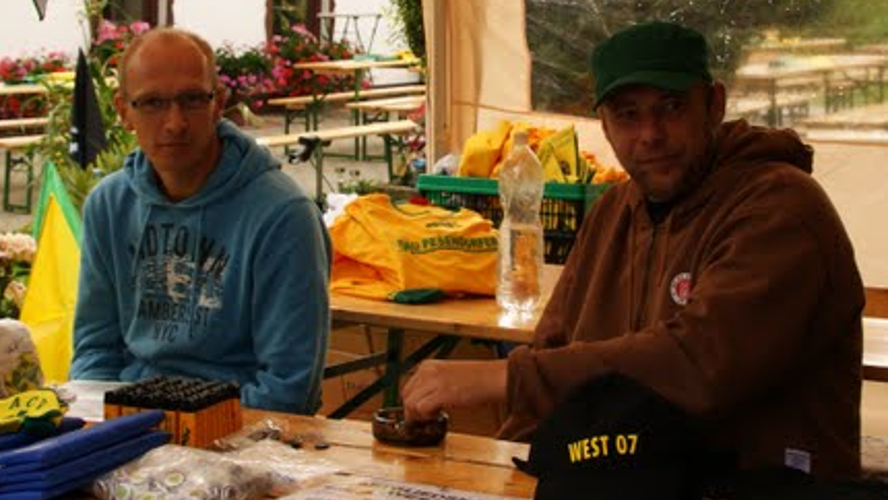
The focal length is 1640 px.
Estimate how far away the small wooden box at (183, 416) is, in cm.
294.3
